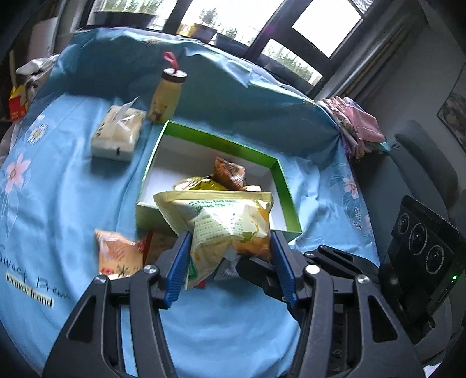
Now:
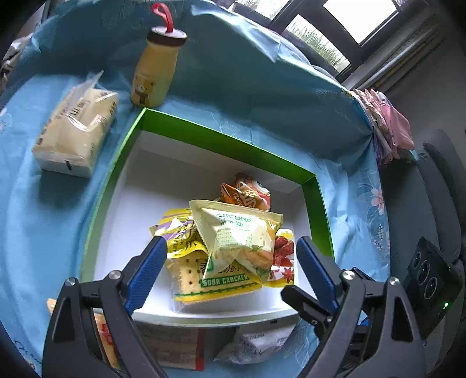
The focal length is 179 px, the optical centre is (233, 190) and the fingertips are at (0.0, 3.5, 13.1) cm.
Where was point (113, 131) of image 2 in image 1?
[141, 136]
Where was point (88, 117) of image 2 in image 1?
[131, 124]
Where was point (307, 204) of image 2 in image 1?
[275, 182]
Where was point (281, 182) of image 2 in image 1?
[254, 166]
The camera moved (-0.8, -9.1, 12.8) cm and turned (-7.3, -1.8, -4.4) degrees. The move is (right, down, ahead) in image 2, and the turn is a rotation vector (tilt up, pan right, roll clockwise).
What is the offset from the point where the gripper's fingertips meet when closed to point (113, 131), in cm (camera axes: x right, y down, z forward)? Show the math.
Same point in image 1: (141, 136)
Lens distortion: too large to triangulate
Depth ≈ 20.6 cm
Right of the camera ≈ -17.5 cm
Down from the camera ≈ -8.5 cm
Offset = (right, down, depth) - fingertips = (-17.5, -8.5, 20.6) - (0.0, 3.5, 13.1) = (-17.5, -12.0, 7.5) cm
If I closed now, would that point be between the fingertips? no
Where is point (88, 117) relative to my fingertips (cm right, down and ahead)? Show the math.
Same point in image 1: (131, 124)
Lens distortion: too large to triangulate
Depth ≈ 14.1 cm
Right of the camera ≈ -16.6 cm
Down from the camera ≈ -8.3 cm
Offset = (right, down, depth) - fingertips = (-16.6, -8.3, 14.1) - (0.0, 3.5, 13.1) = (-16.6, -11.8, 1.0) cm
If I closed now, would that point be between the fingertips? no
